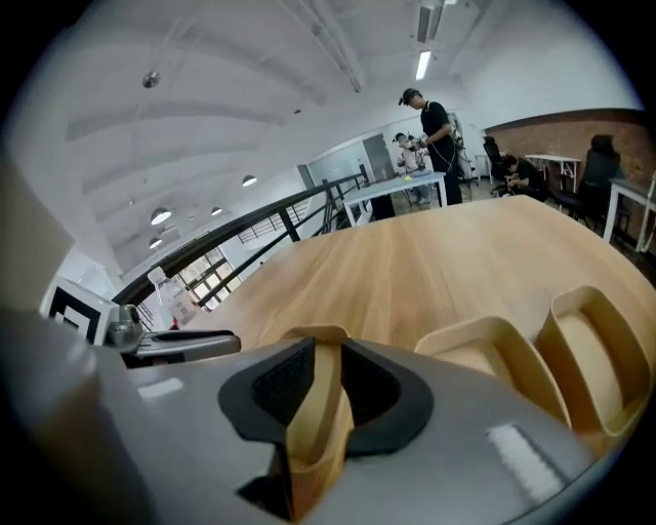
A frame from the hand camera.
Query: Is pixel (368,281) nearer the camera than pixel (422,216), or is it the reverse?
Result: pixel (368,281)
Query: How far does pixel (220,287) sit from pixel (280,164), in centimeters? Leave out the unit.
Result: 568.3
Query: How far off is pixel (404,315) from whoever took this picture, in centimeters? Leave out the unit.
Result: 21.1
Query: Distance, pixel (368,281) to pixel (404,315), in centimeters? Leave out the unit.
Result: 11.5
